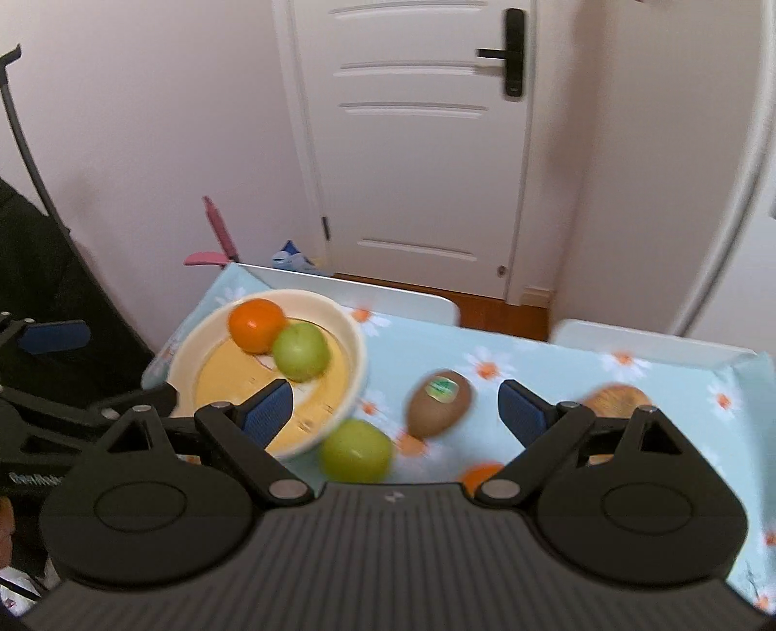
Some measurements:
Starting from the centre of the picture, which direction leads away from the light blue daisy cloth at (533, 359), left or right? Left.
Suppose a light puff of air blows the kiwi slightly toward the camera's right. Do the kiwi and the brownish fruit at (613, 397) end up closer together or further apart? Closer together.
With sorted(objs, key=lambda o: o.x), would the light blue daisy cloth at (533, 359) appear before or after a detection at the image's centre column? After.
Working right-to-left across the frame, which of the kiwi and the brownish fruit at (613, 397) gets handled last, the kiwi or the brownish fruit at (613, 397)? The kiwi.
